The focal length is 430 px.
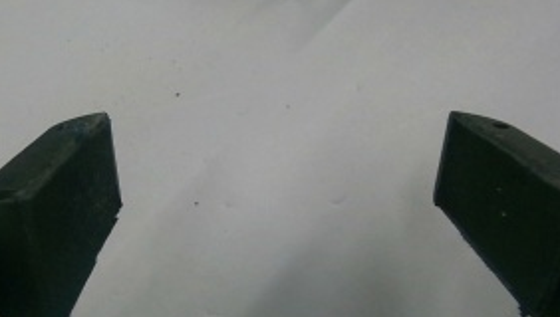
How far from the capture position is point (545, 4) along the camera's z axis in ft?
0.535

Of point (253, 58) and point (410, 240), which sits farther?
point (253, 58)

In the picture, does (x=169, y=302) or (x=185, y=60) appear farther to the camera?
(x=185, y=60)

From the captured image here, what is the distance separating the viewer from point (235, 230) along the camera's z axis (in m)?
0.139

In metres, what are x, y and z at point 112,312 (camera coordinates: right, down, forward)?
(-0.053, 0.049, 0.132)

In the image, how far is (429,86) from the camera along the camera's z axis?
0.154 metres

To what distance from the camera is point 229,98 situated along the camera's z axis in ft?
0.572

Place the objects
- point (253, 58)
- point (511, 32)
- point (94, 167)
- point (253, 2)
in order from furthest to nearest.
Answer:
point (253, 2) > point (253, 58) > point (511, 32) > point (94, 167)

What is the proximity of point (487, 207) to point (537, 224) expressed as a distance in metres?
0.012

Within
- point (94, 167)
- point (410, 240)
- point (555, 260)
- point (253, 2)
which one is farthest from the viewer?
point (253, 2)

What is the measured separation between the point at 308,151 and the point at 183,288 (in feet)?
0.201

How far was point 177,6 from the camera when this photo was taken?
0.222m

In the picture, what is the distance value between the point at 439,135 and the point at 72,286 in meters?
0.115

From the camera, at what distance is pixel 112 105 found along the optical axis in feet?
0.620

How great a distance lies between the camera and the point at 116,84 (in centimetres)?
19.8

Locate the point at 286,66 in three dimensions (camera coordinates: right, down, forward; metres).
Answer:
(0.003, -0.038, 0.177)

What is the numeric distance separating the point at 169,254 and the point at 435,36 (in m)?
0.126

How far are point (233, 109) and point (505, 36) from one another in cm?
10.3

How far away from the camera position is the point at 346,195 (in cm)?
13.7

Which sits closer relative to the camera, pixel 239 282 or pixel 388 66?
pixel 239 282

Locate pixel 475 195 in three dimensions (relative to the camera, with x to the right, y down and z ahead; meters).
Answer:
(0.038, 0.007, 0.087)

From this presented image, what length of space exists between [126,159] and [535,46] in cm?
15.5

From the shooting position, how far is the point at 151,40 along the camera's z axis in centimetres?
21.1
